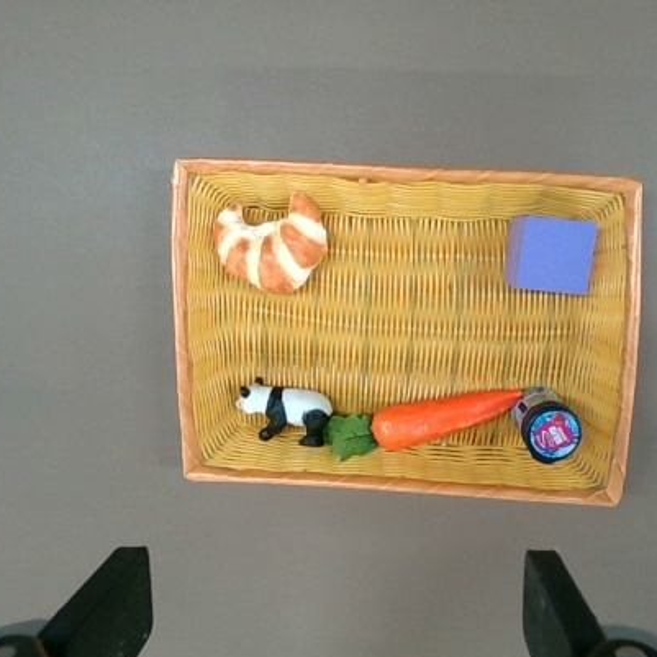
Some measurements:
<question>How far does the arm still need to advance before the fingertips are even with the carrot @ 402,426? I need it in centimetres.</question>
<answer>Around 42.1 cm to go.</answer>
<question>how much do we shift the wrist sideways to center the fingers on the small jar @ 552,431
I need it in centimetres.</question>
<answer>15.5 cm to the right to line up with the small jar @ 552,431.</answer>
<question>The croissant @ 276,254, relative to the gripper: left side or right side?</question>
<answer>Left.</answer>
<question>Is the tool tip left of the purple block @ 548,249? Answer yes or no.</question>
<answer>Yes.</answer>
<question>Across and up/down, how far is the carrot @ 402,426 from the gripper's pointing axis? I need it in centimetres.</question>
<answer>To line the gripper up with the carrot @ 402,426 in its own frame, it should move 3.3 cm to the right and 4.8 cm down.</answer>
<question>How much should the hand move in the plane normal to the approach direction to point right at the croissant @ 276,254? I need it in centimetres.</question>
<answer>The alignment correction needed for the croissant @ 276,254 in the gripper's own frame is 7.9 cm to the left and 10.9 cm up.</answer>
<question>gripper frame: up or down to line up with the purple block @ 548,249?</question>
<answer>To aim directly at the purple block @ 548,249, the end effector must shift, in its own frame, up.</answer>
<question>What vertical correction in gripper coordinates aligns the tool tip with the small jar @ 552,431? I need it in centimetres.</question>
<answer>The up/down offset of the small jar @ 552,431 from the tool axis, in the gripper frame, is 3.9 cm down.</answer>
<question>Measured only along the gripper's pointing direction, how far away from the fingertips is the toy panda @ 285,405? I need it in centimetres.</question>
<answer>Something like 42.8 cm.</answer>
